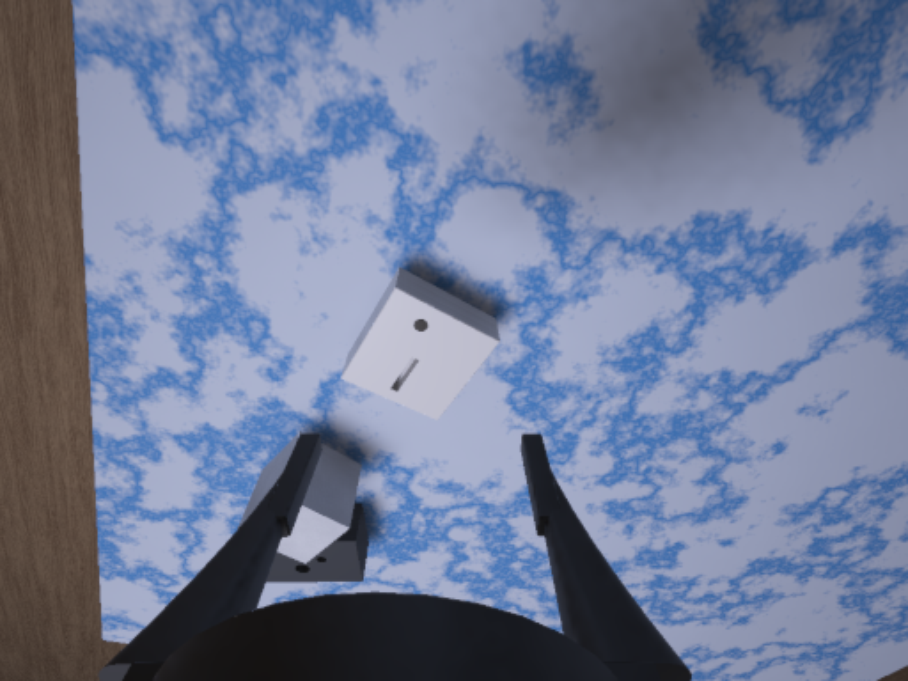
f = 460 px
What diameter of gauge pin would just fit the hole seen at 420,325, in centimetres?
0.8
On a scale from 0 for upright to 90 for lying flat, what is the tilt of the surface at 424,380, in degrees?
90
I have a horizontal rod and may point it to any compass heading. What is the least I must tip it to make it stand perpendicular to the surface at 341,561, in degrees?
90
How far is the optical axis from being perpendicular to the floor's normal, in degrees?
57
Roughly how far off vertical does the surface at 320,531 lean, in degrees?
90
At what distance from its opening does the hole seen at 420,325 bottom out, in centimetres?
1.2
